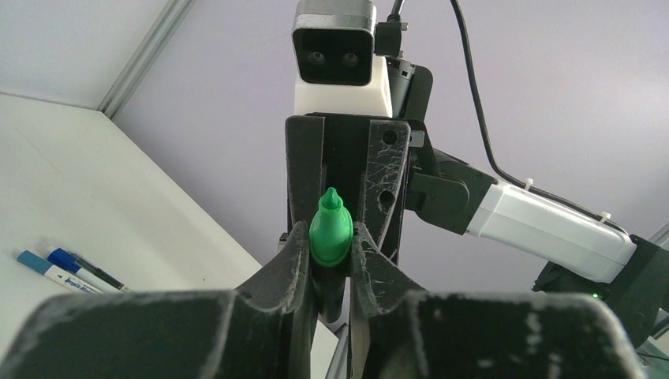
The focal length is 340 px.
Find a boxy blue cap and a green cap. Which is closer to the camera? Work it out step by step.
Boxy blue cap: at (61, 258), depth: about 37.7 cm
Green cap: at (330, 229), depth: about 10.8 cm
Depths: 10.8 < 37.7
Closer to the camera: green cap
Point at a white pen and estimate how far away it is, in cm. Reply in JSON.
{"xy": [35, 262], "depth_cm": 35.7}
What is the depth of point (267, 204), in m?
0.741
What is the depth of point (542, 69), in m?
0.633
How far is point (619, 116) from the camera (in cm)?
61.9
